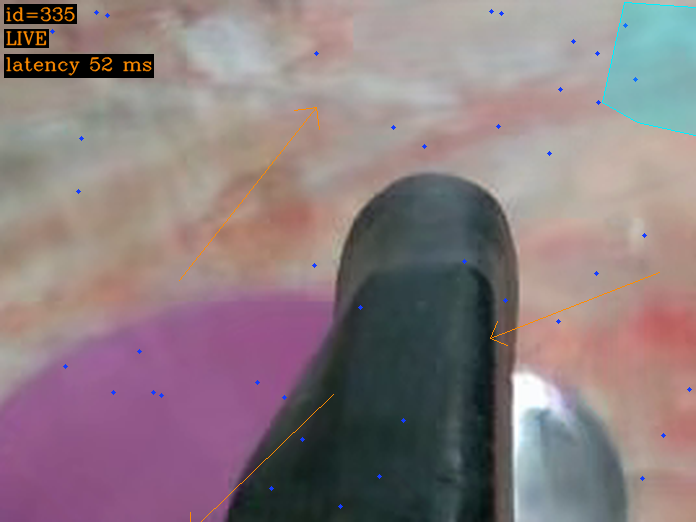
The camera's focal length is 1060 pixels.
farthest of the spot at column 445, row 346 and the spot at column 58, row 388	The spot at column 58, row 388
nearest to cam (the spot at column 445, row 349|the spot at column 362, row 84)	The spot at column 445, row 349
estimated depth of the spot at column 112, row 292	380 millimetres
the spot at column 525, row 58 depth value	535 millimetres
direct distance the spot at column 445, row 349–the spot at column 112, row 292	323 millimetres
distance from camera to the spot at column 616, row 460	235 millimetres
